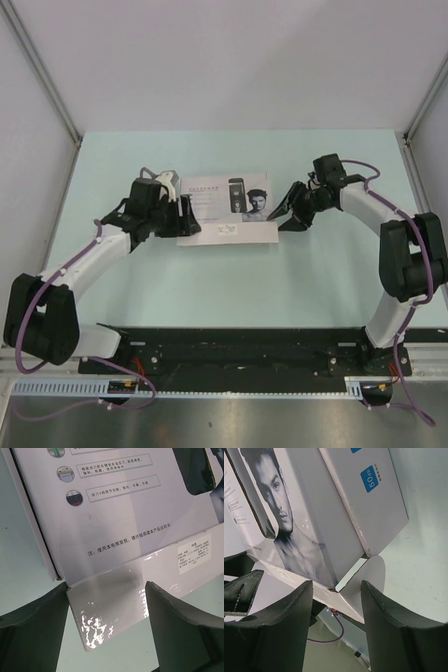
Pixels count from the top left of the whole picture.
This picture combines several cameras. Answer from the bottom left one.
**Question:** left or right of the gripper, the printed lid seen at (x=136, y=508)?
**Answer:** Right

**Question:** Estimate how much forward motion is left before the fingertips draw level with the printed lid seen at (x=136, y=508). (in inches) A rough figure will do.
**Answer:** ~2 inches

